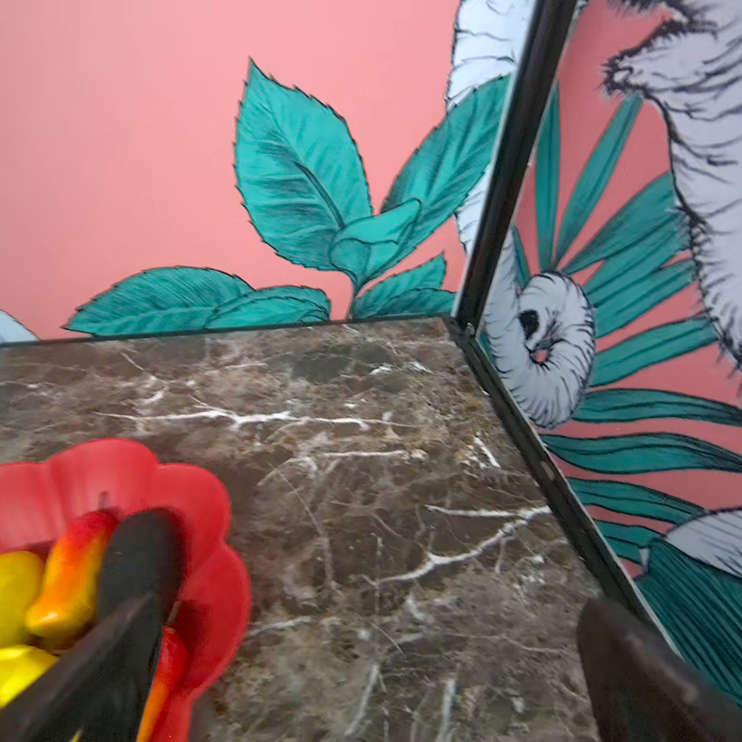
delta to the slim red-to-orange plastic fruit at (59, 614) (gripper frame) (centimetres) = 18.7 to the left; 14.7 down; 10.9 forward
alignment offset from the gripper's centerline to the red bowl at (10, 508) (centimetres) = 25.7 to the left; 12.6 down
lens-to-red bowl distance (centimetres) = 30.3
